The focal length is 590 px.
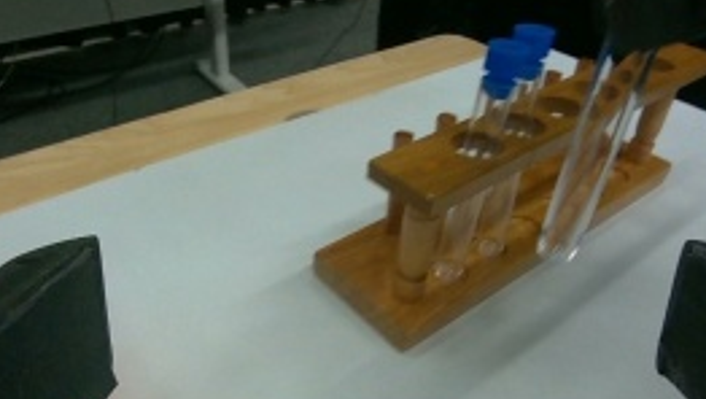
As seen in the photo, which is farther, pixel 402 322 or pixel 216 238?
pixel 216 238

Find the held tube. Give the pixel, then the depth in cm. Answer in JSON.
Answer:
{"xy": [583, 171], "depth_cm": 18.5}

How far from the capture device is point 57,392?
0.234ft

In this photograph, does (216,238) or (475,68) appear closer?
(216,238)

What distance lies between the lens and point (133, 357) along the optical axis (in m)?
0.253

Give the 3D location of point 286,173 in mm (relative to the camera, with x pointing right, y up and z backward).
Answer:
(-43, 16, -378)

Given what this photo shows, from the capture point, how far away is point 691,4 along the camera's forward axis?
146mm

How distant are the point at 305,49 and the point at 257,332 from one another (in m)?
1.997

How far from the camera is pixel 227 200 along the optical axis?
351 mm

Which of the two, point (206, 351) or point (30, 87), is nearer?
point (206, 351)

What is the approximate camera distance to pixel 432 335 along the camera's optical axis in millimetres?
274

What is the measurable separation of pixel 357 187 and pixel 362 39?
2000 millimetres

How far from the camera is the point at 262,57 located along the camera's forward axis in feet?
6.853

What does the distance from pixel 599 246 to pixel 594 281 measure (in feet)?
0.104

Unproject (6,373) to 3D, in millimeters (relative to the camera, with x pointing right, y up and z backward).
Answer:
(-38, -19, -62)

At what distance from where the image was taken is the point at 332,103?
0.504 meters

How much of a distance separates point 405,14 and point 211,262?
4.348ft

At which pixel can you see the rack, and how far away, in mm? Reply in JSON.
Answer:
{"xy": [432, 281], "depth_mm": 282}

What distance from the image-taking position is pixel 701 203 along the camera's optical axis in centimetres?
37.7
